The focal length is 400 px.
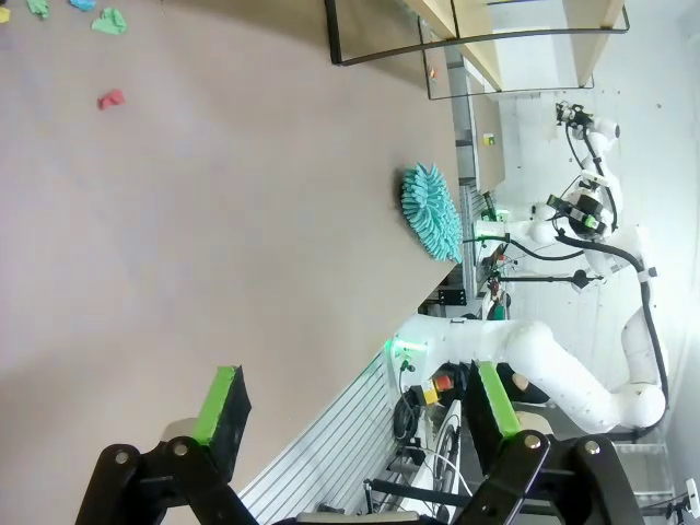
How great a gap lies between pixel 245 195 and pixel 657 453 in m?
4.193

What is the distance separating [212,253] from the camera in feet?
1.001

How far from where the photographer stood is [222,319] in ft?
1.034

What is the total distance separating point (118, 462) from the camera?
8.2 cm

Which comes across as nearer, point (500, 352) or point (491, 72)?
point (491, 72)

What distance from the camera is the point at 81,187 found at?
20.2cm

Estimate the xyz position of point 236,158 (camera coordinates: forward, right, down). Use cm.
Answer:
(32.4, -9.7, -9.5)

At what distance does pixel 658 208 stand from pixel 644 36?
4.718 feet

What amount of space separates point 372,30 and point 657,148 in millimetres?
3139

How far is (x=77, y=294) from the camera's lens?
20.3 cm

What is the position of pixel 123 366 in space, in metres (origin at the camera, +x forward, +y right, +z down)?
(0.231, -0.152, 0.066)

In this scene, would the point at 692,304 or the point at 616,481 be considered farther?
the point at 692,304

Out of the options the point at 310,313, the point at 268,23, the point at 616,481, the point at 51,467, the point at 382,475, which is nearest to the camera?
the point at 616,481

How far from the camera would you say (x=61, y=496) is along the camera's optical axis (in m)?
0.175

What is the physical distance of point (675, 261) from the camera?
8.330 feet

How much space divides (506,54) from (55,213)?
2.333m

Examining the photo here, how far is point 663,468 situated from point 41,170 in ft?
14.173

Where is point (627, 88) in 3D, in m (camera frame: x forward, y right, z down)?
(2.426, 2.258, -1.467)

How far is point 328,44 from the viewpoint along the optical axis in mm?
443

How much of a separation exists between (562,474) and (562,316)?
372.1cm

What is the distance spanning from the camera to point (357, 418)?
825 millimetres

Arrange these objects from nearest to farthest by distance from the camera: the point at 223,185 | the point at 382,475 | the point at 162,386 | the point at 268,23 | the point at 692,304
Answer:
the point at 162,386 < the point at 223,185 < the point at 268,23 < the point at 382,475 < the point at 692,304

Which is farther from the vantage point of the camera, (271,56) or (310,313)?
(310,313)
